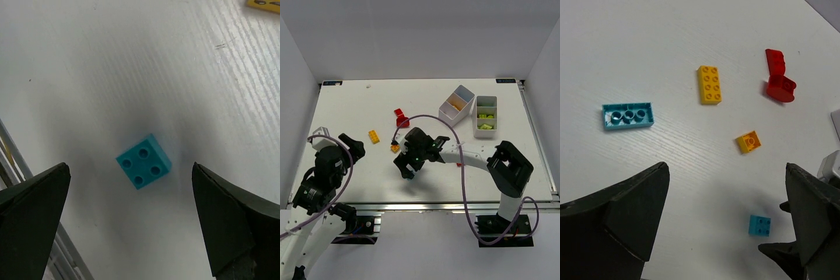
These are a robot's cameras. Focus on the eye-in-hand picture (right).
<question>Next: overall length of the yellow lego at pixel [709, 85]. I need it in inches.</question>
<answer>roughly 2.6 inches</answer>
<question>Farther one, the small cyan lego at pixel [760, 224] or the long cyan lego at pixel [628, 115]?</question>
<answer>the small cyan lego</answer>
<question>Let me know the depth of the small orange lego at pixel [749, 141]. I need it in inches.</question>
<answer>roughly 16.6 inches</answer>
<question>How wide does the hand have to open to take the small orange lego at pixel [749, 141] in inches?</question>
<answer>roughly 1.6 inches</answer>
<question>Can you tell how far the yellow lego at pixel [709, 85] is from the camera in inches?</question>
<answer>roughly 15.3 inches</answer>
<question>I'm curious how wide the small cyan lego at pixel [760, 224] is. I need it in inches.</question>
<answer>roughly 1.5 inches</answer>
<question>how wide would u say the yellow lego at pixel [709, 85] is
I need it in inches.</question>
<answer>roughly 1.4 inches</answer>
